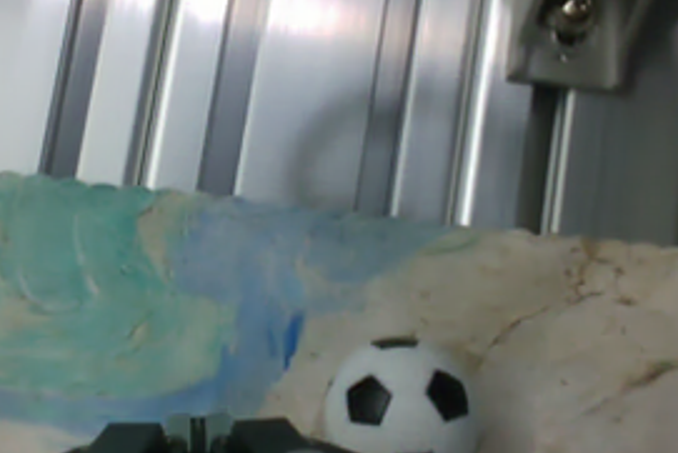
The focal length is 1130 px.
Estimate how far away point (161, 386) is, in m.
0.271
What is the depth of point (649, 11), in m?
0.289
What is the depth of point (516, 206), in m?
0.281
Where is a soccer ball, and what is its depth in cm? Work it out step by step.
Position in the image: (396, 411)
Endpoints: (335, 382), (477, 422)
Size in the image = √((477 − 335)² + (422 − 382)²) = 148 px
Real size ≈ 3.1 cm
Depth = focal length × real size / size in the image = 1130 × 3.1 / 148 = 23.7 cm
